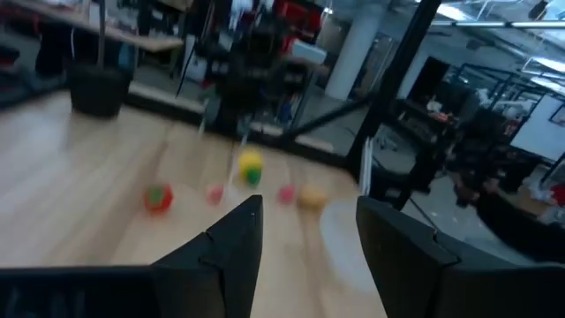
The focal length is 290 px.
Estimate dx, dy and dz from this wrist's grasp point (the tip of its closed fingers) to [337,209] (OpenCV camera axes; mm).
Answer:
(86, 68, 408)

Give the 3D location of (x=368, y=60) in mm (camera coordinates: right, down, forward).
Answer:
(1253, -1513, 4256)

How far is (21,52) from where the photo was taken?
2.316 metres

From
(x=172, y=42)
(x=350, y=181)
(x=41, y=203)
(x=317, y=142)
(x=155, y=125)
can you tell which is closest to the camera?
(x=41, y=203)

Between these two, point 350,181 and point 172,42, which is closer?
point 350,181

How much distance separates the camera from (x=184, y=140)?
2.076 feet

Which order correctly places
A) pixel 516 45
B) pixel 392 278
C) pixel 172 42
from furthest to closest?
pixel 516 45 > pixel 172 42 > pixel 392 278

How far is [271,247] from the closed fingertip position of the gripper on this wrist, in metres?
0.329

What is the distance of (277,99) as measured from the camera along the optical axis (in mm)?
567

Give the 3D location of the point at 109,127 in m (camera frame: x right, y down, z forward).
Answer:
(-0.347, -0.068, 0.563)

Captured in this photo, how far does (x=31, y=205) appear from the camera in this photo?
0.333 meters

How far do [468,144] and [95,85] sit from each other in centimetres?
94.6

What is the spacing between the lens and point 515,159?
0.754 meters

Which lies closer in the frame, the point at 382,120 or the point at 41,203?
the point at 41,203

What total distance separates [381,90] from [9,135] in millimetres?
769

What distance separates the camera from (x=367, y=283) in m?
0.423

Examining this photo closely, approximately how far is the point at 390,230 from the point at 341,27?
4548 mm

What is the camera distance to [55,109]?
549mm

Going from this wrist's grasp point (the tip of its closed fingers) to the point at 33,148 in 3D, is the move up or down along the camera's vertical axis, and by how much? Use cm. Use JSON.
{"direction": "up", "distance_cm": 3.8}

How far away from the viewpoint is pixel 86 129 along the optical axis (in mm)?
525

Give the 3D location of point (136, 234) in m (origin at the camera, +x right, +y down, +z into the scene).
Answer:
(-0.183, 0.090, 0.350)

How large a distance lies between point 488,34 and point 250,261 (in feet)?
16.105

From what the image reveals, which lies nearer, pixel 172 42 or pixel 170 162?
pixel 170 162

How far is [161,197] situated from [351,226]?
1.134 ft

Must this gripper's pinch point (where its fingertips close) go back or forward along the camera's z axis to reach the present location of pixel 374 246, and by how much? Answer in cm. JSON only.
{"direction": "back", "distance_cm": 2.0}

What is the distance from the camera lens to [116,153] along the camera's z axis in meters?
0.491

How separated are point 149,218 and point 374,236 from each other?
364mm
